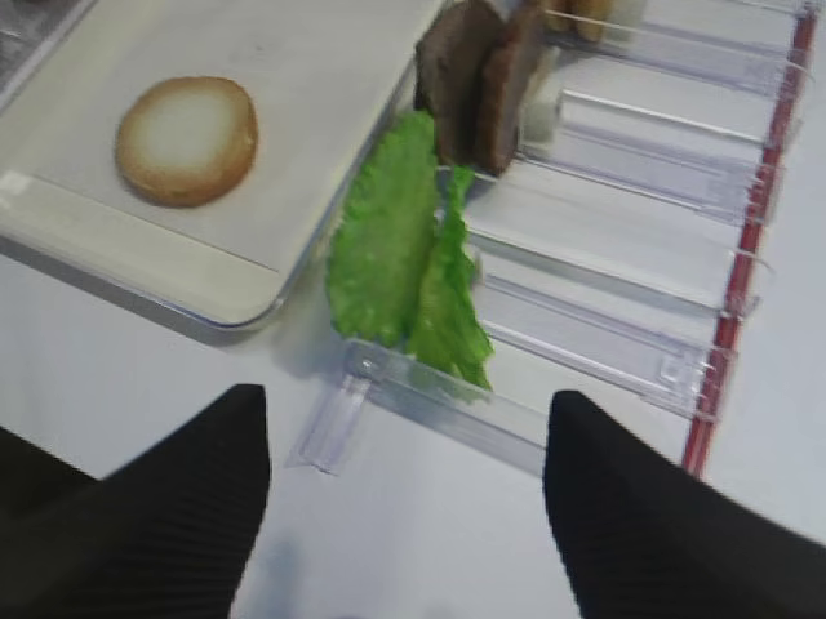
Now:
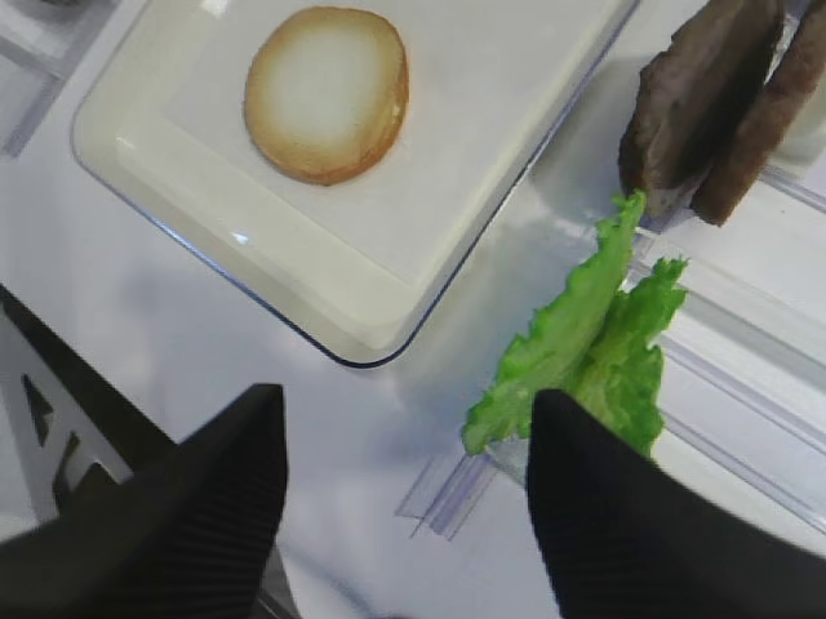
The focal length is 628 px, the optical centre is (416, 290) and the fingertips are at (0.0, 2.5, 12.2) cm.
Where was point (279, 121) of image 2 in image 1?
[147, 158]
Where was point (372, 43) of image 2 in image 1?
[223, 98]
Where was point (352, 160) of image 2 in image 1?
[215, 177]
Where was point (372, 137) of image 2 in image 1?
[230, 159]
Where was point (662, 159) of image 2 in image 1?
[443, 109]
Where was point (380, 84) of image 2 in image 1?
[232, 124]
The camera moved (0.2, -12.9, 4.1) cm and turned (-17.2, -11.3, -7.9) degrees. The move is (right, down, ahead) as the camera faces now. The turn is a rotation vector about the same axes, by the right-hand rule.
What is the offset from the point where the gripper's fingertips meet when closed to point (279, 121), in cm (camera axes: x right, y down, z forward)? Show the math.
Match in image 1: (147, 158)
Lens distortion: small
Corrected for the turn = (147, 158) rotated by (17.2, 11.3, 7.9) degrees = (296, -74)
Disparity in y = -74 - 121 = -195 px
Pixels from centre = -74 - 290 = -364 px
Depth = (focal length × move down - pixels from centre × move ahead) / disparity = (628 × (-12.9) - (-364) × 4.1) / (-195) = (-8101.2 - (-1492.4)) / (-195) = -6608.8 / (-195) = 33.9 cm
Right of the camera = (x - centre x) × depth / focal length = (279 - 416) × 33.9 / 628 = -7.4 cm
Down from the camera = (y - centre y) × depth / focal length = (121 - 290) × 33.9 / 628 = -9.1 cm
Offset = (right, down, depth) - fingertips = (-7.4, -9.1, 33.9) - (0.0, 2.5, 12.2) = (-7.4, -11.6, 21.7) cm
Between the fingers? no
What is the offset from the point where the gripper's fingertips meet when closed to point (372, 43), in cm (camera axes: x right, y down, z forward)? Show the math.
Match in image 1: (223, 98)
Lens distortion: small
Corrected for the turn = (223, 98) rotated by (17.2, 11.3, 7.9) degrees = (378, -144)
Disparity in y = -144 - 43 = -187 px
Pixels from centre = -144 - 290 = -434 px
Depth = (focal length × move down - pixels from centre × move ahead) / disparity = (628 × (-12.9) - (-434) × 4.1) / (-187) = (-8101.2 - (-1779.4)) / (-187) = -6321.8 / (-187) = 33.8 cm
Right of the camera = (x - centre x) × depth / focal length = (372 - 416) × 33.8 / 628 = -2.4 cm
Down from the camera = (y - centre y) × depth / focal length = (43 - 290) × 33.8 / 628 = -13.3 cm
Offset = (right, down, depth) - fingertips = (-2.4, -13.3, 33.8) - (0.0, 2.5, 12.2) = (-2.4, -15.8, 21.6) cm
Between the fingers? no
